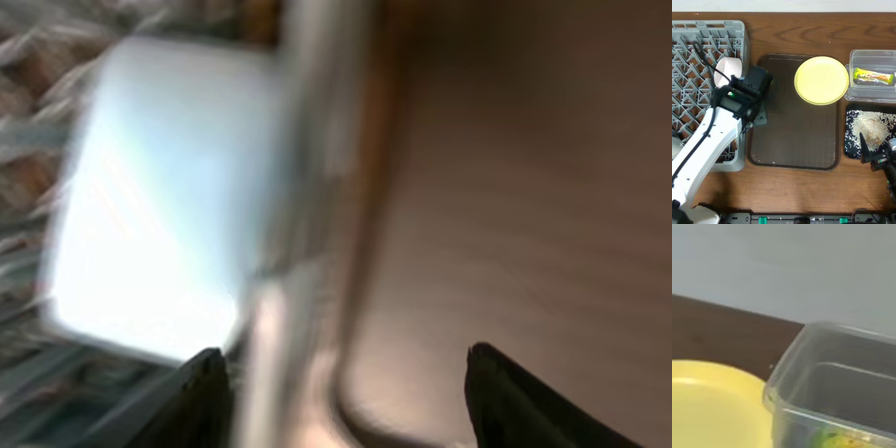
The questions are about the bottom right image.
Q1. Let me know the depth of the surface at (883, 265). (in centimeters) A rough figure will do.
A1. 59 cm.

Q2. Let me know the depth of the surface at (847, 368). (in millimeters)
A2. 375 mm.

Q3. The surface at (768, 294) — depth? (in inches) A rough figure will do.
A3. 25 in.

